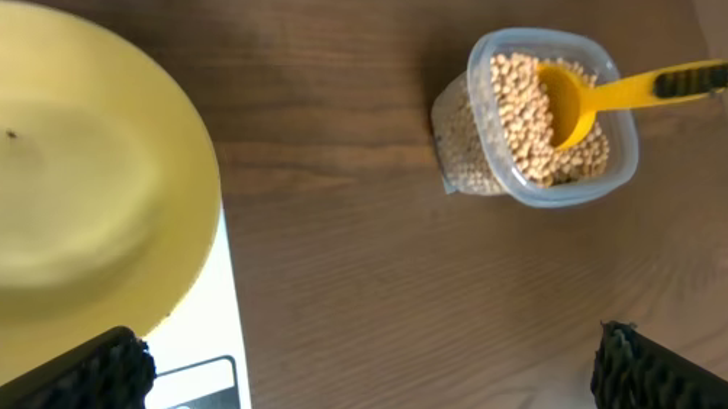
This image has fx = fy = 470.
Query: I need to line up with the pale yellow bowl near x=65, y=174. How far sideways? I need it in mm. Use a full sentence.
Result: The side offset from the fingertips to the pale yellow bowl near x=65, y=174 works out to 121 millimetres to the left.
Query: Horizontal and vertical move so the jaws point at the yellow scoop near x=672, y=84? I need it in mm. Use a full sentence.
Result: Lining up the fingers on the yellow scoop near x=672, y=84 means moving them 177 millimetres to the right and 7 millimetres up.
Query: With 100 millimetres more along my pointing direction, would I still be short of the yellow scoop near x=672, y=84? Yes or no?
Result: Yes
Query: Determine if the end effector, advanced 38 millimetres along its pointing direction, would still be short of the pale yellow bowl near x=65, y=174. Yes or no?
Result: Yes
